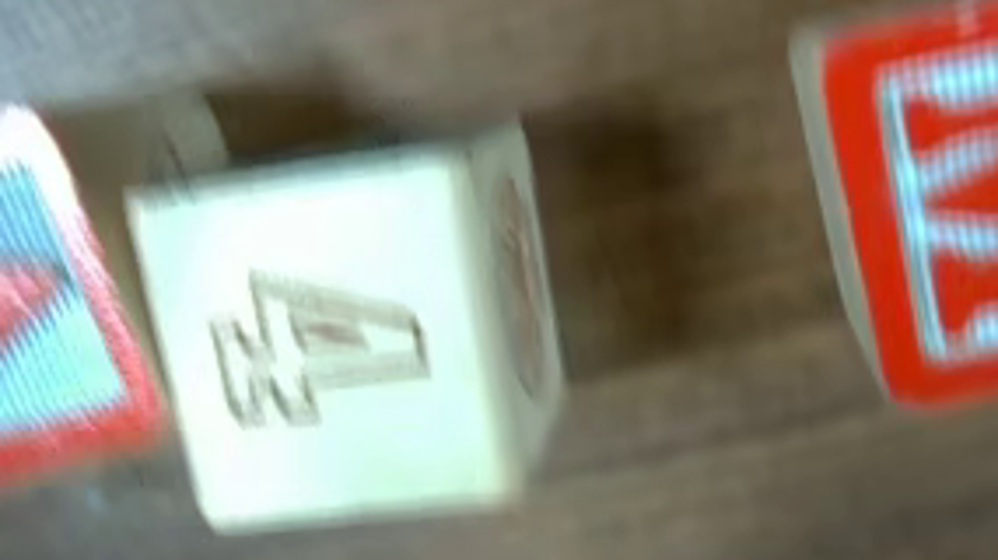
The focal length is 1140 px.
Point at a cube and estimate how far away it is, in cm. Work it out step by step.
Position in the image: (344, 271)
Edge pixels: (325, 157), (385, 516)
Size in pixels = sqrt((385 - 325)**2 + (516 - 157)**2) = 364 px
True size ~ 3.1 cm
Depth = focal length * true size / size in pixels = 1140 * 3.1 / 364 = 9.7 cm
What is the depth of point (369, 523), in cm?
13.2
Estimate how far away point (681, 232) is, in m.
0.119
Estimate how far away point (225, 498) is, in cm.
9.9
